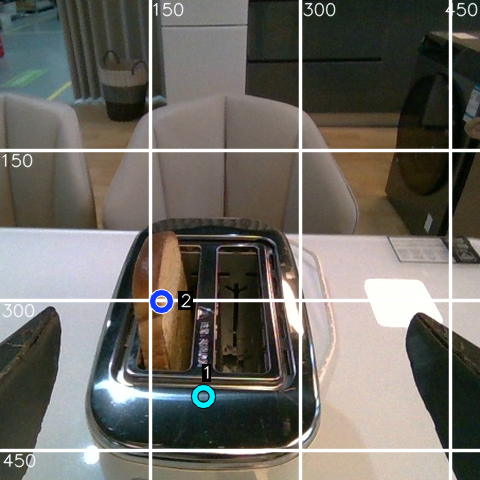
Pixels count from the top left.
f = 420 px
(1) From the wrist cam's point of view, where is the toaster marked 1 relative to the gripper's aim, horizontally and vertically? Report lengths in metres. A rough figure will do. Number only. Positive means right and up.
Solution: (0.00, -0.15)
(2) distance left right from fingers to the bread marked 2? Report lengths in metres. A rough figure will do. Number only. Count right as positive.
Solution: -0.03
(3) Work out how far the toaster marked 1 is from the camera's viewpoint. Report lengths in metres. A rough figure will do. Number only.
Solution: 0.27
